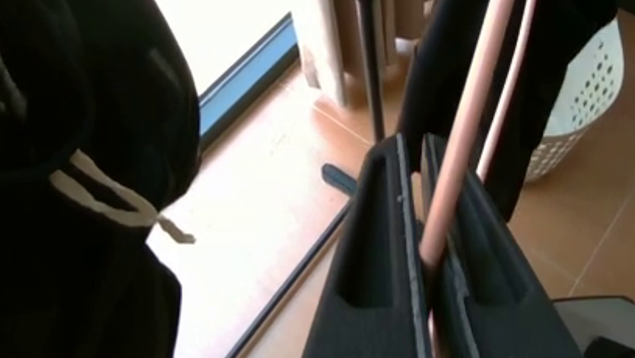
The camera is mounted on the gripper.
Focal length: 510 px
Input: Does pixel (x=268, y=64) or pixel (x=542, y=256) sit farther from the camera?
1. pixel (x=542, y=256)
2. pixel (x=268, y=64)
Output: 2
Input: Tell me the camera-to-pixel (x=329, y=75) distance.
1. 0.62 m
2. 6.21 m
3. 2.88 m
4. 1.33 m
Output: 4
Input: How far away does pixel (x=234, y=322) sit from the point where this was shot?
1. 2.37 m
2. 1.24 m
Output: 2
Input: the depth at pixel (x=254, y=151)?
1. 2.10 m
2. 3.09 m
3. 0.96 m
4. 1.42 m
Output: 4
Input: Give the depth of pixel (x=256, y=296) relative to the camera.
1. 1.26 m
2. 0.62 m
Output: 1
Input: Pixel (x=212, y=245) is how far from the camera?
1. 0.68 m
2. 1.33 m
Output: 2
